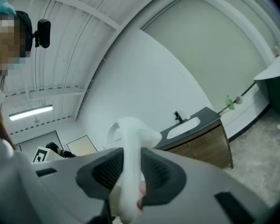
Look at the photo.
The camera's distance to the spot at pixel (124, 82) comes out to 5 feet.
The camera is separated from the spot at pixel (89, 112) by 7 feet.
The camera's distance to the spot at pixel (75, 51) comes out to 3 feet.
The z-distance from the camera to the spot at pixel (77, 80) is 5 feet.
